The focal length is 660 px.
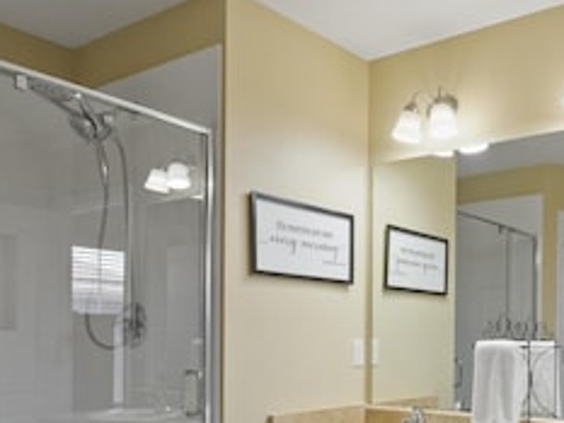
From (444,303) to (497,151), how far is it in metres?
0.67

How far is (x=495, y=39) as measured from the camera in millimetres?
2635

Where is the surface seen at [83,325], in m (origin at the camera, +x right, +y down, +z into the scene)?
(-0.73, 0.46, 2.76)

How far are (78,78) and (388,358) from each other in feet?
6.09

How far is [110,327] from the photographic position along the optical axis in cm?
274

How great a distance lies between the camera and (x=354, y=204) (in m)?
2.93

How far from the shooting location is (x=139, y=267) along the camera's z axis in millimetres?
2718

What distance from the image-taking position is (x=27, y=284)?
2771 mm

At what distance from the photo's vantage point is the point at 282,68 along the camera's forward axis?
2735 mm

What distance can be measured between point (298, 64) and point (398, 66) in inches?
18.5

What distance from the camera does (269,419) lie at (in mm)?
2487

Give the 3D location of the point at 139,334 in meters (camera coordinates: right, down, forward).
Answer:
(-0.52, 0.49, 2.68)

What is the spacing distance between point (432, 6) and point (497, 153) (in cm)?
60

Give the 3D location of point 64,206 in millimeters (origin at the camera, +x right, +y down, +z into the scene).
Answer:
(-780, 9, 2811)

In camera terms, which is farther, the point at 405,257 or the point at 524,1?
the point at 405,257

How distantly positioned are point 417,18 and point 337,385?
4.96 ft

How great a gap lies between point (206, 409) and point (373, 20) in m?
1.62

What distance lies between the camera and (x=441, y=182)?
279 cm

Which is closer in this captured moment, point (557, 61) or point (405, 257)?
point (557, 61)

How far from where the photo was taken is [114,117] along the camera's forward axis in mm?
2698
